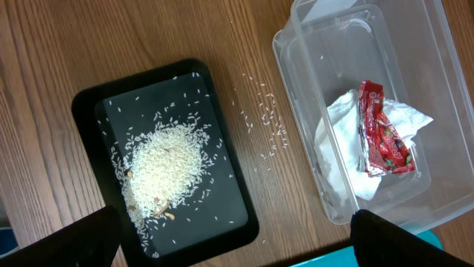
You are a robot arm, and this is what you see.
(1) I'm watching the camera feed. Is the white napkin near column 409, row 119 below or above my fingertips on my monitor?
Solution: above
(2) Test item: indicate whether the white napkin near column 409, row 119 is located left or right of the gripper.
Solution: right
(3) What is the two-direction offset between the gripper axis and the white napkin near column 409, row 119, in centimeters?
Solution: 24.7 cm to the right, 6.0 cm down
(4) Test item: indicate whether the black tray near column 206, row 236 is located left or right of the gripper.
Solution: left
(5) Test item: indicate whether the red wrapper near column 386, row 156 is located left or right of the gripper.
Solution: right
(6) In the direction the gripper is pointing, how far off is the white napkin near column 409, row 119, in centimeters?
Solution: roughly 24.8 cm
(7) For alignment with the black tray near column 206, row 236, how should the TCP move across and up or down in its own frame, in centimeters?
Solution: 4.9 cm to the left, 23.1 cm down
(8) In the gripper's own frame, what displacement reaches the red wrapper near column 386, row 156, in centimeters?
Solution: 20.6 cm to the right, 10.2 cm down, 21.5 cm forward
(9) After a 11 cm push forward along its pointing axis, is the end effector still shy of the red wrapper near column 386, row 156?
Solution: yes
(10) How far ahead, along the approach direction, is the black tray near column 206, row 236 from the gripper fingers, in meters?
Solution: roughly 0.191 m
